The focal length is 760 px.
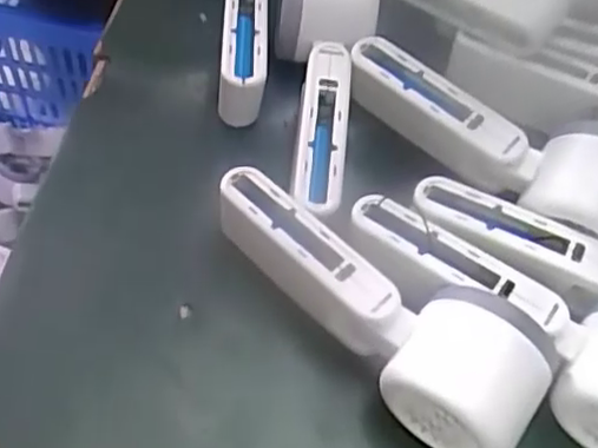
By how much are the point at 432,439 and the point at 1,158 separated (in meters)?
0.77

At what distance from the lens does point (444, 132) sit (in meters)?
0.39

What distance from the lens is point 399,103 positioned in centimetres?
40.4

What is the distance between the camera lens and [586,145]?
0.37 m

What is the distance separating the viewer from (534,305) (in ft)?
1.12

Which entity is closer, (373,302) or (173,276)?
(373,302)

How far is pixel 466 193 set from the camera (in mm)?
372

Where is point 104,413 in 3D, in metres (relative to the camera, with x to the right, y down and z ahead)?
(-0.089, 0.085, 0.344)

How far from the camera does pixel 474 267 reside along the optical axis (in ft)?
1.16

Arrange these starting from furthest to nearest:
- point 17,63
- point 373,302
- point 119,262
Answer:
1. point 17,63
2. point 119,262
3. point 373,302

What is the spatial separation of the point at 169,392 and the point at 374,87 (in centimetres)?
19.1

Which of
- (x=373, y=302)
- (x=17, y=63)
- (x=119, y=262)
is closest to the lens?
(x=373, y=302)

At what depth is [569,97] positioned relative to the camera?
1.333 feet

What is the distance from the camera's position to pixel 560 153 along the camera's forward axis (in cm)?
38.0

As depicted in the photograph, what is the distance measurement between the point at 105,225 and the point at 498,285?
189 mm

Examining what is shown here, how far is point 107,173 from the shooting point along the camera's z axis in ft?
1.26

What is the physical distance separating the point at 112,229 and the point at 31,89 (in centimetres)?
62.6

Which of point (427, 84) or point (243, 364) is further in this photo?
point (427, 84)

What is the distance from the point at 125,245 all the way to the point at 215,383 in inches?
3.23

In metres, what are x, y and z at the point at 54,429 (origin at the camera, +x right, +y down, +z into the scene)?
(-0.109, 0.091, 0.335)

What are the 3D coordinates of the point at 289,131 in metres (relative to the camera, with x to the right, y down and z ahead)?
(-0.006, -0.052, 0.423)

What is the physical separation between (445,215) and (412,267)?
0.03 m
